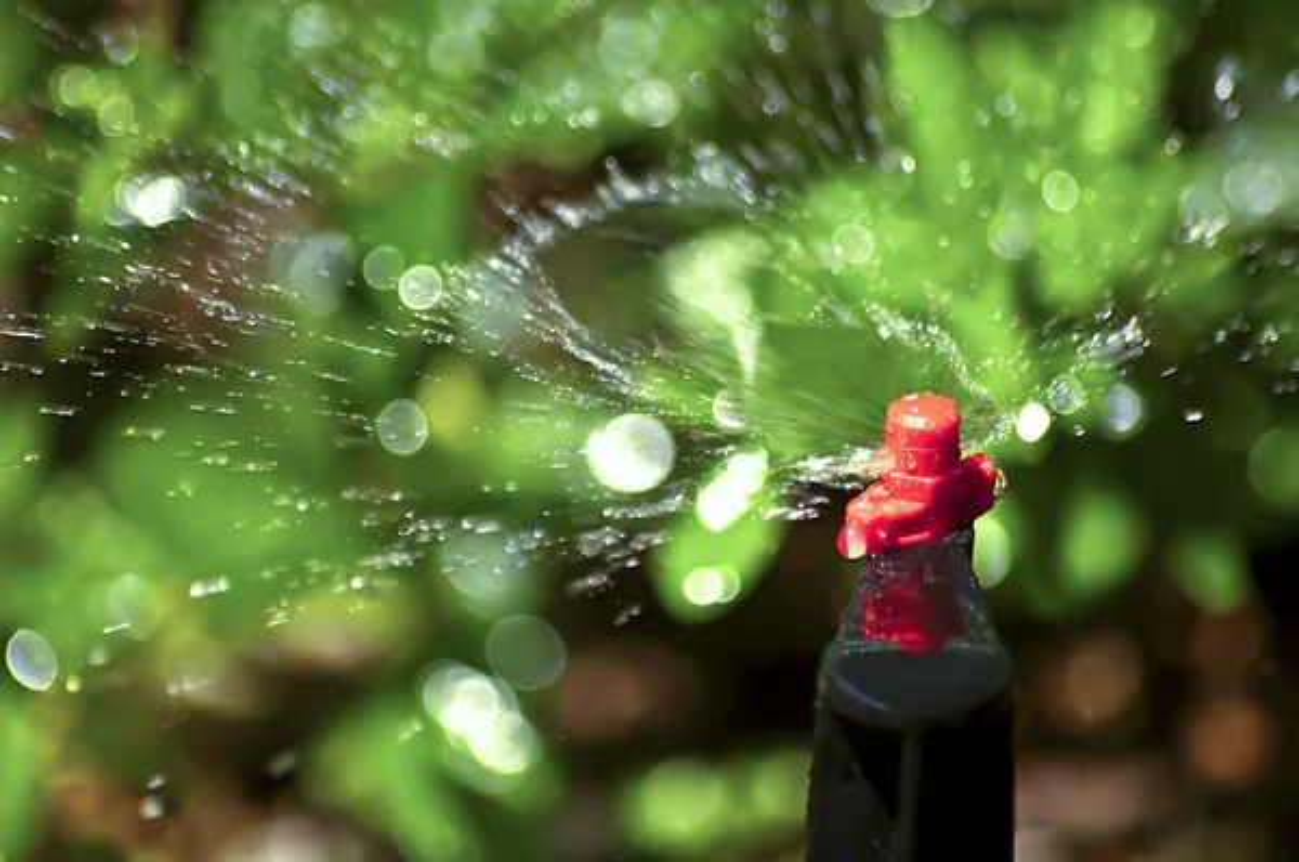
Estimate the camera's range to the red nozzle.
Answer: That's 156 mm.
